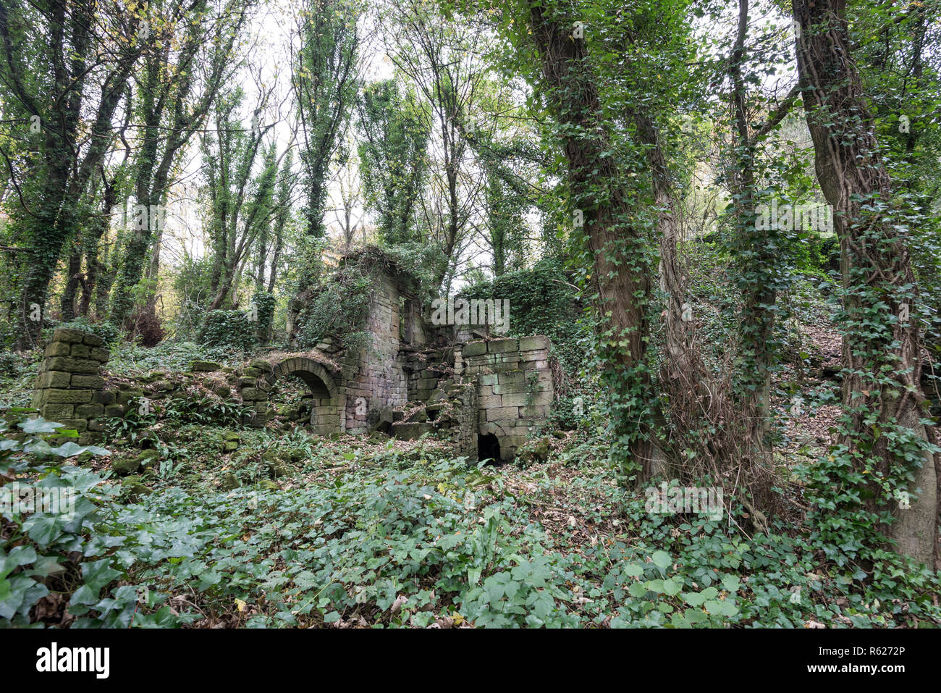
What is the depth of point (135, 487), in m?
4.344
